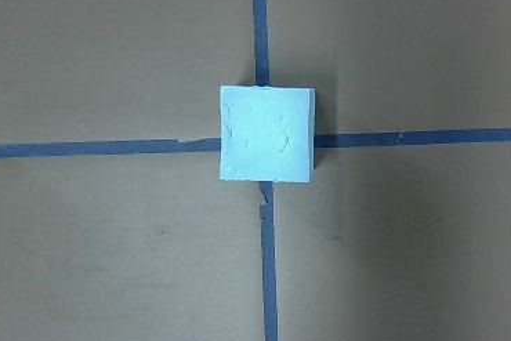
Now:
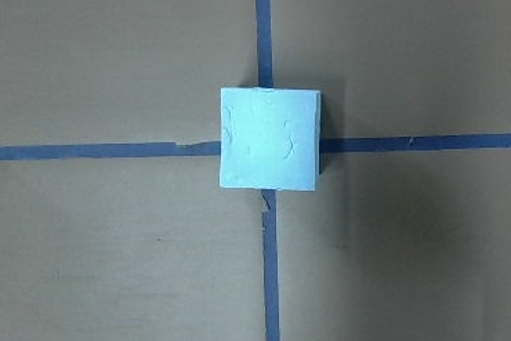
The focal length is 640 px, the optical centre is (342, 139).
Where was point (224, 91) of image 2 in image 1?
[223, 89]
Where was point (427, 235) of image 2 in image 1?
[417, 225]
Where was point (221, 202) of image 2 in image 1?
[221, 195]
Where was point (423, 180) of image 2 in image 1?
[412, 173]
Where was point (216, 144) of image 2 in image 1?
[216, 140]
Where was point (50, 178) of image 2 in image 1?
[59, 174]
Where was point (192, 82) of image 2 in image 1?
[193, 81]
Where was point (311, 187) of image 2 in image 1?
[306, 179]
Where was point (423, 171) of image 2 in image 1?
[412, 165]
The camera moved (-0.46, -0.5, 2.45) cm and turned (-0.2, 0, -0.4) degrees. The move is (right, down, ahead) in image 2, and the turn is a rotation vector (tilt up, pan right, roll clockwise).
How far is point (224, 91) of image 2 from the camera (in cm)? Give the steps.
In image 1: (223, 89)
Lens distortion: small
Without the rotation = (223, 89) rotated by (0.2, 0, 0.4) degrees = (223, 86)
Shift in y = 86 − 91 = -5 px, too small to triangulate
Depth ≈ 38.7 cm
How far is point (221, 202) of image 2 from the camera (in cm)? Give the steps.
In image 1: (221, 195)
Lens distortion: small
Without the rotation = (221, 195) rotated by (0.2, 0, 0.4) degrees = (221, 192)
Shift in y = 192 − 202 = -10 px
Pixels from centre = 192 − 139 = 53 px
Depth = (focal length × move down − pixels from centre × move ahead) / shift = (640 × (-0.5) − 53 × 2.45) / (-10) = (-320 − 129.85) / (-10) = -449.85 / (-10) = 45.0 cm
